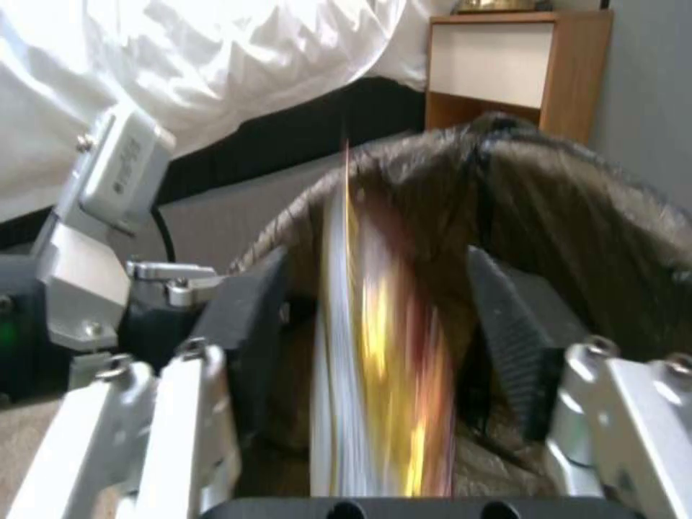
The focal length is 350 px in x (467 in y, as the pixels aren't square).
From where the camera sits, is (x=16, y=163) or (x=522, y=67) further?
(x=522, y=67)

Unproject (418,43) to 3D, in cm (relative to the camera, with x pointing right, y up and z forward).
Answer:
(21.0, 46.4, 99.2)

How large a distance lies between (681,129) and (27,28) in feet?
4.558

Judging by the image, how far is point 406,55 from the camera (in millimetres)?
975

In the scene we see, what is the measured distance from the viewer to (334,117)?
2.911ft

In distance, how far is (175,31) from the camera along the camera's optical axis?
2.002ft

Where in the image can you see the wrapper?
(375, 375)

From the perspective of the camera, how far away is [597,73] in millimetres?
947

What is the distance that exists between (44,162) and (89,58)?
14.4 cm

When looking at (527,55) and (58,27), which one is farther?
(527,55)

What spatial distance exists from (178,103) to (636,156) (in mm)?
1186

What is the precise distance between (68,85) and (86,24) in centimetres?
7.8

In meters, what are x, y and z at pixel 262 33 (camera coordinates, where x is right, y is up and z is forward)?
(-0.164, 0.337, 0.690)

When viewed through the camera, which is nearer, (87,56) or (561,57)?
(87,56)

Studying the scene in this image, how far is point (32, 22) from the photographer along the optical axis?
1.681 feet

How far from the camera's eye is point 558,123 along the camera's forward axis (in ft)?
2.861

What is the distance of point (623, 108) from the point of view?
0.969 m

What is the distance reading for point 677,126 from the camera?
2.941ft
